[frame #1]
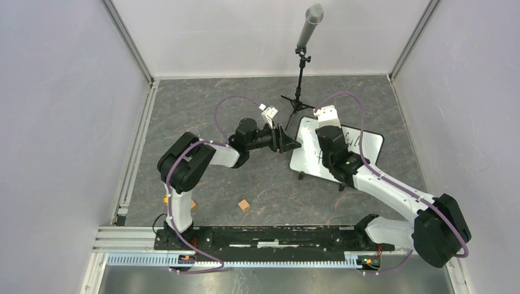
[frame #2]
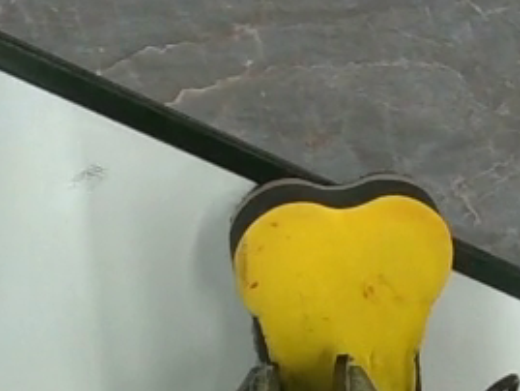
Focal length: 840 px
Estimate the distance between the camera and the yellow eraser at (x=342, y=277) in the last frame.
140 mm.
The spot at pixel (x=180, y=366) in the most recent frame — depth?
168 mm.
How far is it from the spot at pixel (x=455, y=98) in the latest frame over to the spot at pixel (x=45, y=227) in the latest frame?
272 mm.
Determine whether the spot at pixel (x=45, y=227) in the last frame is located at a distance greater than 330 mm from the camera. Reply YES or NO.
NO.
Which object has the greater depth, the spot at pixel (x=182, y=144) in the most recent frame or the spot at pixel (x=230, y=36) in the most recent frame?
The spot at pixel (x=230, y=36) in the most recent frame.
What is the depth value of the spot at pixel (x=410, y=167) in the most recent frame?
367 mm.
